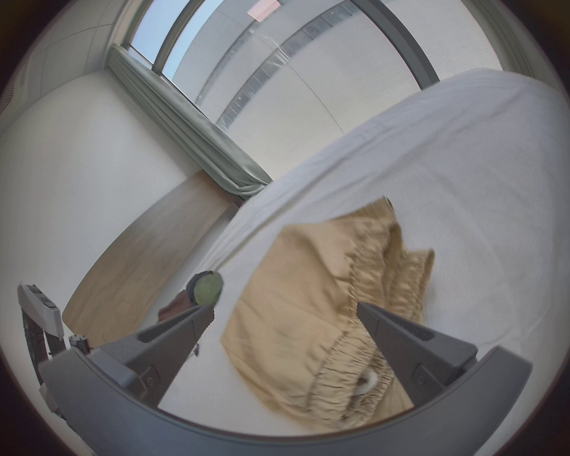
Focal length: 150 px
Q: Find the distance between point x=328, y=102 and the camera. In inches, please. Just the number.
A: 32.8
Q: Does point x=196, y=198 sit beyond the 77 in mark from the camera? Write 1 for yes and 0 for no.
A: 0
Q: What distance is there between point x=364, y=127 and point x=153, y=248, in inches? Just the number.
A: 50.8
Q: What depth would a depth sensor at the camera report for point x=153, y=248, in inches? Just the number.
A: 28.9
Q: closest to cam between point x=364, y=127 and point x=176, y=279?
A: point x=364, y=127
